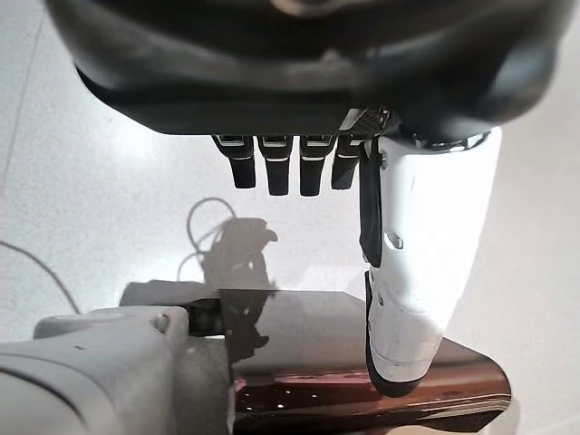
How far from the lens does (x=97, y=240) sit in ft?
1.663

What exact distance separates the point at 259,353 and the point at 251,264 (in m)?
0.324

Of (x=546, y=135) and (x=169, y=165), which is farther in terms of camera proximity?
(x=546, y=135)

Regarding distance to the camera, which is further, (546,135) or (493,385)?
(546,135)

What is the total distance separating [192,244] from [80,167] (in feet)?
0.786

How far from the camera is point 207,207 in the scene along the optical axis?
573 mm

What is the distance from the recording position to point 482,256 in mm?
723

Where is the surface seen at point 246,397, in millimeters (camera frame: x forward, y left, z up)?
(208, 36, -131)

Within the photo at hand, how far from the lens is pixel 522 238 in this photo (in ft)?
2.486

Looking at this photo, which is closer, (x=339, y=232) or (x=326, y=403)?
(x=326, y=403)

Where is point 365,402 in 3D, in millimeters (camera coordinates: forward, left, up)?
(224, -52, -145)

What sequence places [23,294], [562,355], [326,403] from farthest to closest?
[562,355]
[23,294]
[326,403]

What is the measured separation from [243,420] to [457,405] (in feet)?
0.594

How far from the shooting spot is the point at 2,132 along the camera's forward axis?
19.94 inches

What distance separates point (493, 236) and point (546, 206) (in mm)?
206

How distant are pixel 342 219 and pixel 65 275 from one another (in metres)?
0.512

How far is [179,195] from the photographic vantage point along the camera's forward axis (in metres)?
0.563

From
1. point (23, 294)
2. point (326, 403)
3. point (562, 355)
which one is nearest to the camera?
point (326, 403)

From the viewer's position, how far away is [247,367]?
0.226 meters

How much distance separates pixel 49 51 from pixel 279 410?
0.724 metres

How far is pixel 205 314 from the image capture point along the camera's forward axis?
0.488 meters

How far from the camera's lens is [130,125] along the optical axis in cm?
56.6

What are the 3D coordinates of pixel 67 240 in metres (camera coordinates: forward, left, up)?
(0.495, 0.388, -0.047)
